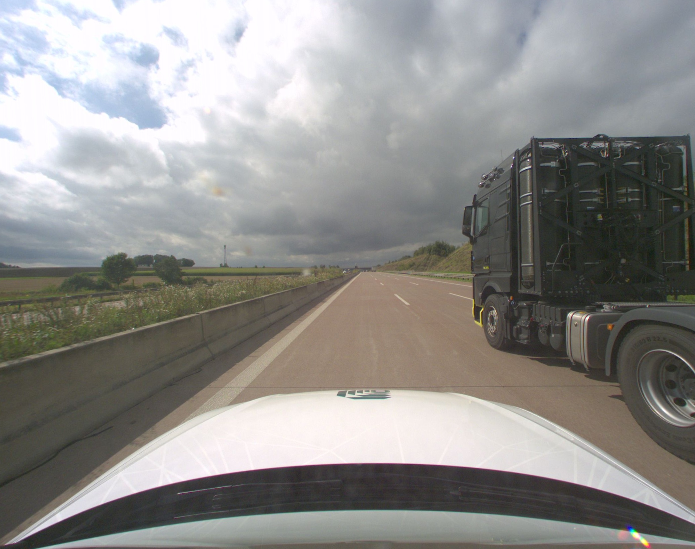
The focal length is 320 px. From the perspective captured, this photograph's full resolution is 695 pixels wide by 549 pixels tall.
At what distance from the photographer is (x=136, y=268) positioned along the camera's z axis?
2603 inches

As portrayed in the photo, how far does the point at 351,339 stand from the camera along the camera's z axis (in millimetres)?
7182

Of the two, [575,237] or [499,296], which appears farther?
[499,296]

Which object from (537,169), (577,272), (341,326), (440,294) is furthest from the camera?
(440,294)

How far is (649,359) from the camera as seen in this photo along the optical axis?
9.07 ft

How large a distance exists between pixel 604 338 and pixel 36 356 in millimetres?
5663

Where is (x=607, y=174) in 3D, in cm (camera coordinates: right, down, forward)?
(301, -114, 361)

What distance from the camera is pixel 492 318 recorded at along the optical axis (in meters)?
6.23

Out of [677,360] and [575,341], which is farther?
[575,341]

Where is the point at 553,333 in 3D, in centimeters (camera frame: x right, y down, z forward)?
(286, 80, 439)

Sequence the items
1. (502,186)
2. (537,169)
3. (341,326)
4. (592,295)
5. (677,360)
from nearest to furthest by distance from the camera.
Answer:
1. (677,360)
2. (592,295)
3. (537,169)
4. (502,186)
5. (341,326)

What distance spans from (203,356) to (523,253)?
547 cm

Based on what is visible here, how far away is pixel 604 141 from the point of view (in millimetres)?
3652

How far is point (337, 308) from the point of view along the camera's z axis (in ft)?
42.6

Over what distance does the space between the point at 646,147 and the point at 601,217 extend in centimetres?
102

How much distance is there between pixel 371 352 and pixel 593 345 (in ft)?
11.4

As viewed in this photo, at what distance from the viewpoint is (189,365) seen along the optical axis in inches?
200

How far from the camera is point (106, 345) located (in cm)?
372

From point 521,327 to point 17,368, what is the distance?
590 cm

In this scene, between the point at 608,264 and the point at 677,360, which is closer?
the point at 677,360

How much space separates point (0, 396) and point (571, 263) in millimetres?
5675

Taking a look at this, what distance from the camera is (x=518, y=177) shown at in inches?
203

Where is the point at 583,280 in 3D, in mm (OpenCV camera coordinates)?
(2753, 72, 3677)
